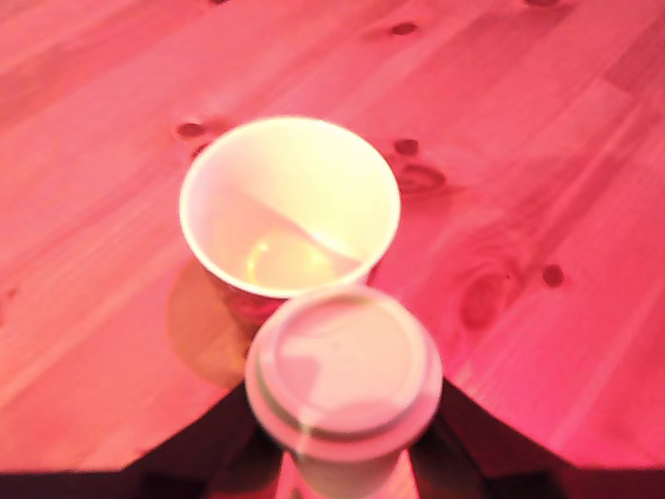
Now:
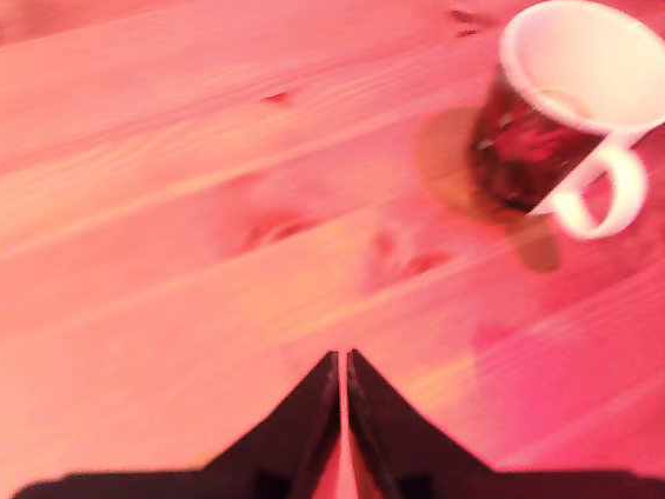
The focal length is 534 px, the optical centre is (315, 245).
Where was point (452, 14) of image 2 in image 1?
[183, 129]
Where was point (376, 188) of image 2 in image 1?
[128, 394]
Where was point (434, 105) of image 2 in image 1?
[181, 252]
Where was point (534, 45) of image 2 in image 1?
[237, 180]
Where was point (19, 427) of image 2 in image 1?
out of view
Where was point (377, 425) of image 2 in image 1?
on the gripper
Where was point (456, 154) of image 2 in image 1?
[217, 308]
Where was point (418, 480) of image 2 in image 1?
on the gripper
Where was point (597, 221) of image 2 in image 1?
hidden
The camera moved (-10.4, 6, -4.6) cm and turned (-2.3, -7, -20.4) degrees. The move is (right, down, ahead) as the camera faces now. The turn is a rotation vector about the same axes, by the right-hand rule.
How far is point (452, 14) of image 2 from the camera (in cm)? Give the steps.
Same point in image 1: (183, 129)
Lens distortion: small
Corrected for the turn = (183, 129) rotated by (2.3, 7, 20.4) degrees = (300, 82)
Disparity in x = 300 - 452 = -152 px
Pixels from centre = 300 - 315 = -15 px
Depth = (focal length × move right - pixels from centre × move ahead) / disparity = (534 × (-10.4) - (-15) × (-4.6)) / (-152) = (-5553.6 - 69) / (-152) = -5622.6 / (-152) = 37.0 cm
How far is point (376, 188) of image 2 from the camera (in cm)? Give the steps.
Same point in image 1: (128, 394)
Lens distortion: small
Corrected for the turn = (128, 394) rotated by (2.3, 7, 20.4) degrees = (164, 307)
Disparity in x = 164 - 376 = -212 px
Pixels from centre = 164 - 315 = -151 px
Depth = (focal length × move right - pixels from centre × move ahead) / disparity = (534 × (-10.4) - (-151) × (-4.6)) / (-212) = (-5553.6 - 694.6) / (-212) = -6248.2 / (-212) = 29.5 cm
